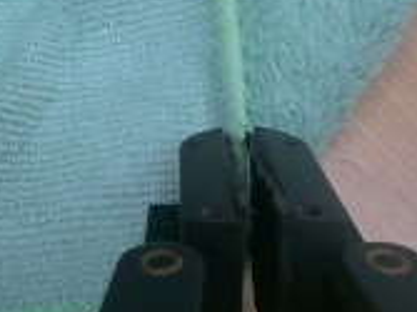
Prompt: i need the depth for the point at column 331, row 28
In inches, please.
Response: The camera is 4.3 in from the point at column 331, row 28.

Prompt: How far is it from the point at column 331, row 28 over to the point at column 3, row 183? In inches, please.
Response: Roughly 2.8 in in a straight line.

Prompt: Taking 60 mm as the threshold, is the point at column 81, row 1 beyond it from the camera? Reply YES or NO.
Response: YES

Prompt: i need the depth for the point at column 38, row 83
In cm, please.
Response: Estimated at 10.6 cm.

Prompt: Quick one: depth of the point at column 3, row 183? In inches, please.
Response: That's 3.8 in.

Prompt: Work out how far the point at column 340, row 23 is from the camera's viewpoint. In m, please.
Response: Estimated at 0.111 m.

